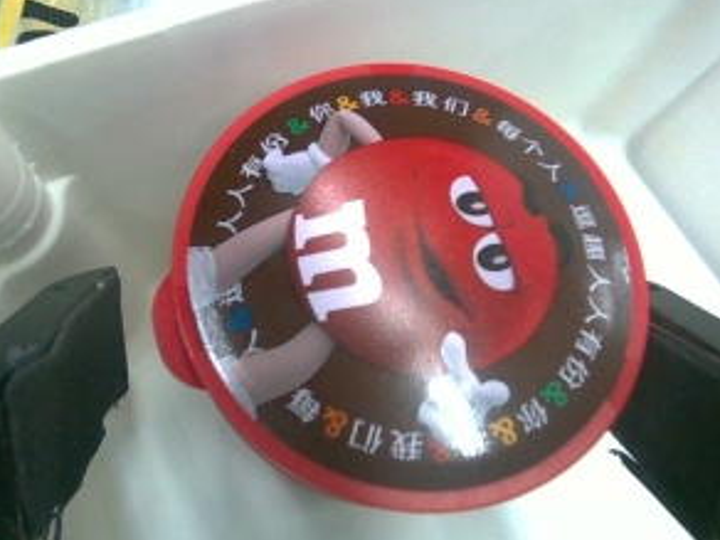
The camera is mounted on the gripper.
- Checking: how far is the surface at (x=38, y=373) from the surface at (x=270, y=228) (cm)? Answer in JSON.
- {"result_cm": 3.3}
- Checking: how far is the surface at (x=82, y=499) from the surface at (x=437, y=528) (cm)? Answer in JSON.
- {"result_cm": 8.3}
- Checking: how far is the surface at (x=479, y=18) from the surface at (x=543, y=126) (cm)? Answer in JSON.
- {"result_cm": 3.7}
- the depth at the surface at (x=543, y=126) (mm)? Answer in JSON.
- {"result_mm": 83}
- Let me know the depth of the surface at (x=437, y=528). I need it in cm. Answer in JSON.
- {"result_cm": 12.9}
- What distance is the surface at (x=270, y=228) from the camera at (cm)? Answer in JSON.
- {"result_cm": 7.0}
